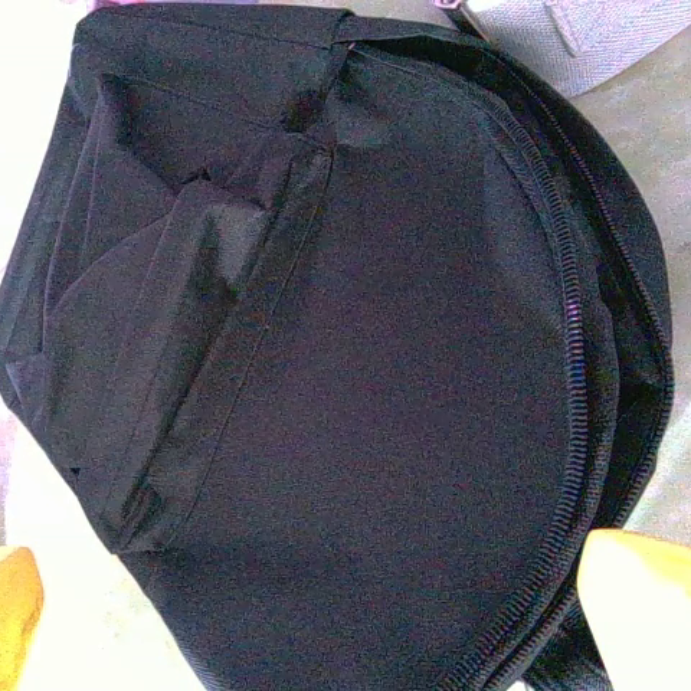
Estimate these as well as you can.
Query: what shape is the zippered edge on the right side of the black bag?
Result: it's a rounded curve.
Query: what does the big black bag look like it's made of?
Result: it looks like it's made of woven fabric.
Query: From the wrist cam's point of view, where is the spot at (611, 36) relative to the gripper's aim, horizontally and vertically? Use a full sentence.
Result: Lining up the fingers on the spot at (611, 36) means moving them 11.7 centimetres to the right and 9.1 centimetres up.
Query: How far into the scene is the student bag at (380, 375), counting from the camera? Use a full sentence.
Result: The estimated depth of the student bag at (380, 375) from the camera is 21.9 centimetres.
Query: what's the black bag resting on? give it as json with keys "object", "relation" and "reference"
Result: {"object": "black bag", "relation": "on", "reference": "pale surface"}
